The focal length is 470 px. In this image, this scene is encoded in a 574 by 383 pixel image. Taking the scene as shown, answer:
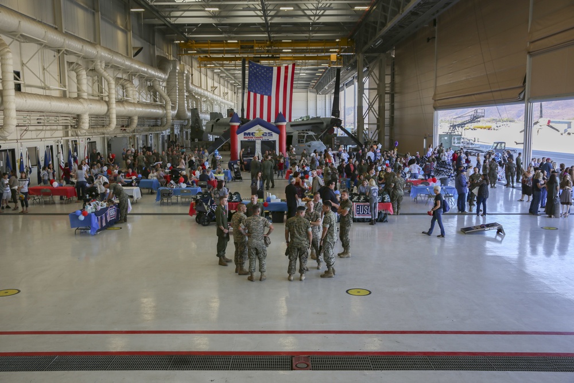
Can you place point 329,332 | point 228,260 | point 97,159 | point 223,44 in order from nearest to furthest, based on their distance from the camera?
point 329,332 → point 228,260 → point 97,159 → point 223,44

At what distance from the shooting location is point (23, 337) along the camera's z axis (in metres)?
6.43

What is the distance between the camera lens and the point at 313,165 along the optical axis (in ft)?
68.6

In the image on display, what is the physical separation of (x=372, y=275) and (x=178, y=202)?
34.6 feet

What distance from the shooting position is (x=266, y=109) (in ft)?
100.0

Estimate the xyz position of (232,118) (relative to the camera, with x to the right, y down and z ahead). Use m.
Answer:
(-3.16, -4.24, 27.19)

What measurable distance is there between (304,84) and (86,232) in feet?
226

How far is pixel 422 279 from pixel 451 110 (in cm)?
2172

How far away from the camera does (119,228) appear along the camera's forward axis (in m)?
13.2

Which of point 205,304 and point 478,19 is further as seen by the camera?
point 478,19

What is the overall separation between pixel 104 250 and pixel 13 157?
34.9 feet

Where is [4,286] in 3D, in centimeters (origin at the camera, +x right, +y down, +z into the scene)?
(-508, 170, 847)

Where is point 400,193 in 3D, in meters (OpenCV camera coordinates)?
(3.48, 0.07, 14.47)

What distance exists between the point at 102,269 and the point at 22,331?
2833 millimetres

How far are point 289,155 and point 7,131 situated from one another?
15216 millimetres

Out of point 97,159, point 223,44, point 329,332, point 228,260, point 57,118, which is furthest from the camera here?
point 223,44

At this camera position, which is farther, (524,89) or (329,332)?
(524,89)

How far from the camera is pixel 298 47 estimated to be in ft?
132

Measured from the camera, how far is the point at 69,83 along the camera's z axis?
2362 cm

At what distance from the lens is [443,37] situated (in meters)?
27.1

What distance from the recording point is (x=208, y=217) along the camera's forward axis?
44.1 ft

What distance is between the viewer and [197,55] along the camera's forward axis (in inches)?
1790
